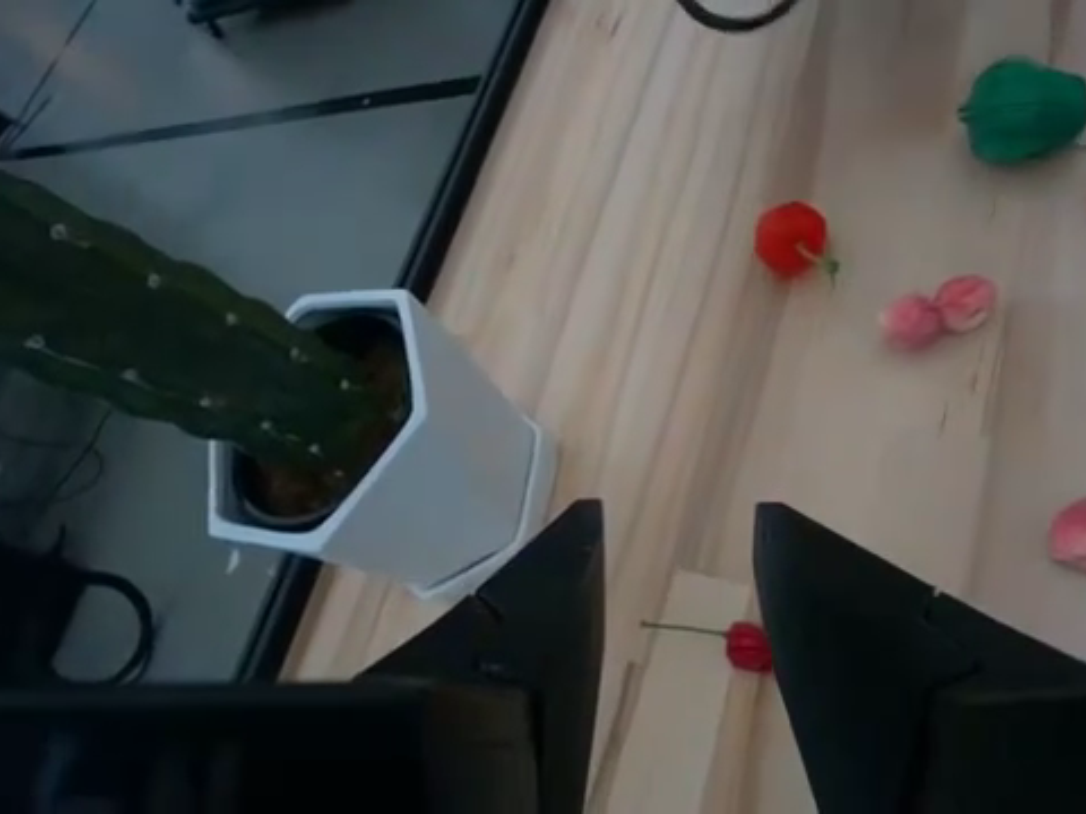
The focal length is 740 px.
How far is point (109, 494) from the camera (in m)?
2.14
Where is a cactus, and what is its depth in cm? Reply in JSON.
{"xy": [28, 286], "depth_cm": 22.5}
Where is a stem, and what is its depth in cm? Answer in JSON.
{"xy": [686, 629], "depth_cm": 36.3}
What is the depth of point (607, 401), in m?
0.44
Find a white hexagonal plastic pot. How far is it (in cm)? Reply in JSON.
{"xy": [435, 521], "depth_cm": 35.4}
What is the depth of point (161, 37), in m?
3.38
